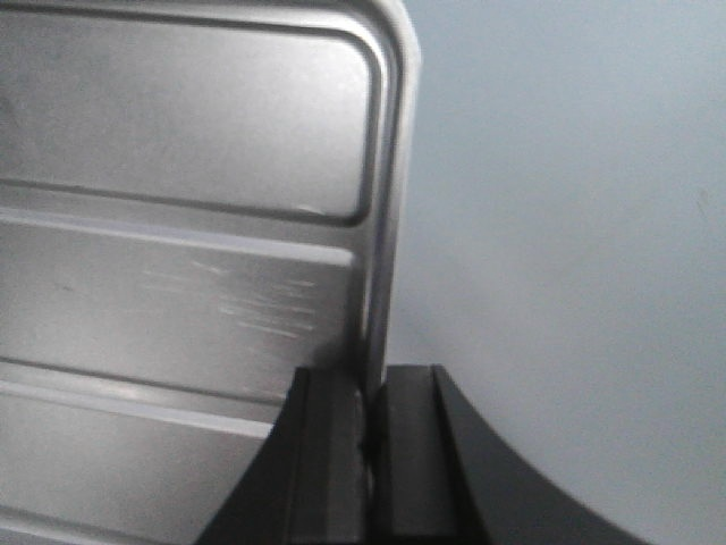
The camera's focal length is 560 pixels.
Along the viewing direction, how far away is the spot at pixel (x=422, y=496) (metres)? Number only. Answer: 0.078
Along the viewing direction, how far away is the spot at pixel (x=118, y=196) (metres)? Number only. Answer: 0.119
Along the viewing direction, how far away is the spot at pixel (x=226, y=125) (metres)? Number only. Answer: 0.113
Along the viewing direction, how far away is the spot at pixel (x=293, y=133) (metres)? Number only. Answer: 0.111
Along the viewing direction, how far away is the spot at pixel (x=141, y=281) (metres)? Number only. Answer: 0.122
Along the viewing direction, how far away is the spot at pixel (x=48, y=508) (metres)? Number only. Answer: 0.141
